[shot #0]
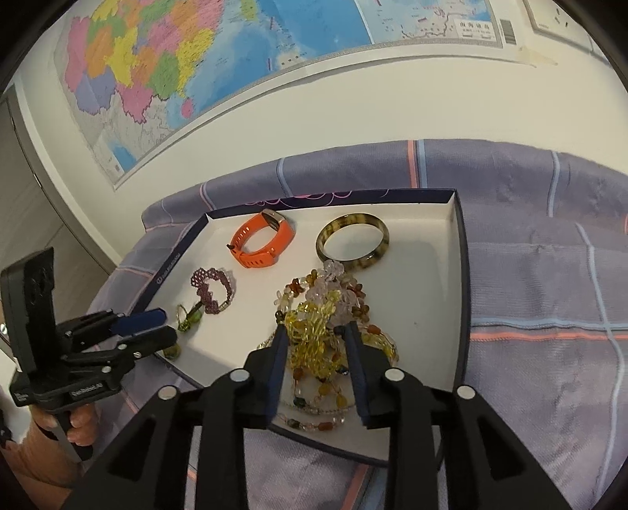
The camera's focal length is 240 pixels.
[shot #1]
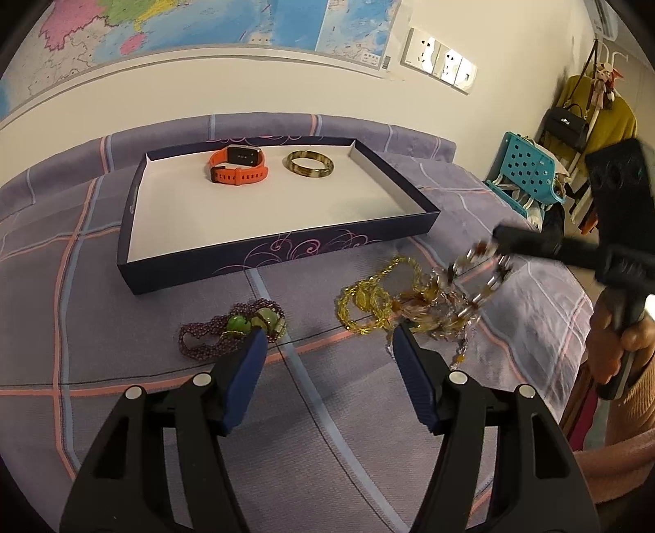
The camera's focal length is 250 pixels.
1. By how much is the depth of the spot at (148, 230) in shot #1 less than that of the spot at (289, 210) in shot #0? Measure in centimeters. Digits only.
6.2
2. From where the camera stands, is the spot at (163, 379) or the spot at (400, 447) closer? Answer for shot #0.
spot at (400, 447)
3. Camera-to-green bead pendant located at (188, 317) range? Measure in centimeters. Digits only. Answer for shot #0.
20.4
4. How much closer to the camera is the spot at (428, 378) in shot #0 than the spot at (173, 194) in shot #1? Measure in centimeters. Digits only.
10.4
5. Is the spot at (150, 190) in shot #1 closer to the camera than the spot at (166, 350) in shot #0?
no
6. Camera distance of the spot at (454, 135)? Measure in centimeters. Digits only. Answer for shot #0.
19.3
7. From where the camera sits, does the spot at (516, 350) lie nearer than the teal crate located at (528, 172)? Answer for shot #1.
yes
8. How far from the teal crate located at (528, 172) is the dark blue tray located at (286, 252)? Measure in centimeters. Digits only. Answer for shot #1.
91.0
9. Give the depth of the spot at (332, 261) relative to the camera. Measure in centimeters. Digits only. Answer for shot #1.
20.8
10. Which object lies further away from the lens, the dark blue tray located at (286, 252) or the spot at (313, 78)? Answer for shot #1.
spot at (313, 78)
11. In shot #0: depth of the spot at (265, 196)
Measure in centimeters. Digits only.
32.4
